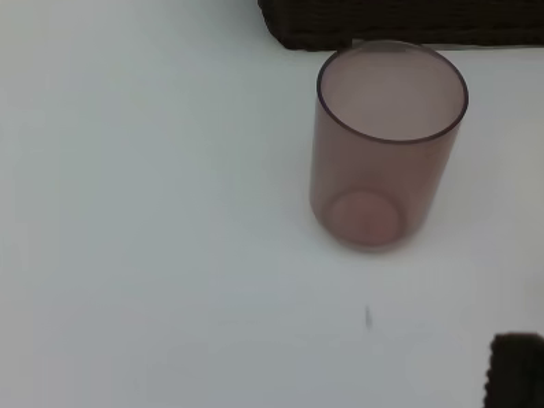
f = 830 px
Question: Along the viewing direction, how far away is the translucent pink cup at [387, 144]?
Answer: 0.366 m

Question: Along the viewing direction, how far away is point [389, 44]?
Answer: 0.398 m

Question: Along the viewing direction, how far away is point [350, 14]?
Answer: 0.505 m

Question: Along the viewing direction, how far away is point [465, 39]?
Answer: 0.534 m

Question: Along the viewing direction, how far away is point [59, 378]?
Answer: 0.391 m

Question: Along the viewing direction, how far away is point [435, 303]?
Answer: 0.428 m

